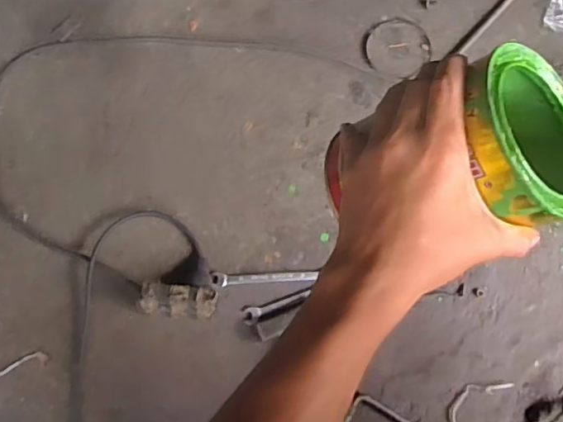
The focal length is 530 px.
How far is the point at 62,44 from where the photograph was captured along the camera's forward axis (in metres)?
0.74

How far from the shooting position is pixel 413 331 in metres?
0.69

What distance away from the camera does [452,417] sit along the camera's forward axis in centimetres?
67.5

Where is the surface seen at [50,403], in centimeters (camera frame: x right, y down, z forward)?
(-27.8, 22.8, 65.6)

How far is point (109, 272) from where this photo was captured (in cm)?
66.5

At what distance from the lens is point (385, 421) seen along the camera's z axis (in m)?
0.67

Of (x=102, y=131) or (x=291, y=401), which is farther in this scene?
(x=102, y=131)

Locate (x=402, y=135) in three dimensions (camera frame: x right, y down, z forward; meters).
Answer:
(0.064, -0.041, 0.283)

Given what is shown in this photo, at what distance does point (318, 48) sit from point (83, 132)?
13.97 inches

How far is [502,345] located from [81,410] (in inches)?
20.34

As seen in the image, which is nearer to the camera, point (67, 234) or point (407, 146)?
point (407, 146)

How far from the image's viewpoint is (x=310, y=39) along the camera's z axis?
768 millimetres

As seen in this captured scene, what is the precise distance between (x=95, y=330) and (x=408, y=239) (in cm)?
50.7

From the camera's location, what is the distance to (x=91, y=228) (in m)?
0.68

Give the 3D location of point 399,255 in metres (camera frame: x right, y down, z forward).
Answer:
(0.058, 0.021, 0.270)

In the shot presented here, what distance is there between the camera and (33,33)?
742 millimetres

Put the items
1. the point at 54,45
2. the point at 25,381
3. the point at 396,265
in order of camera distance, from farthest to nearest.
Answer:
the point at 54,45
the point at 25,381
the point at 396,265

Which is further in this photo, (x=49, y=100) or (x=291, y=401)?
(x=49, y=100)

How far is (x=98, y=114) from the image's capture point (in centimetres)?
71.4

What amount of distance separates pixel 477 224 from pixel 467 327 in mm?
442

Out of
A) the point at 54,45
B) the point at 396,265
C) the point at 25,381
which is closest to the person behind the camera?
the point at 396,265

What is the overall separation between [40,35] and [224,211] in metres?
0.38

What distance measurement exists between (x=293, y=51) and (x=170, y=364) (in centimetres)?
45.7
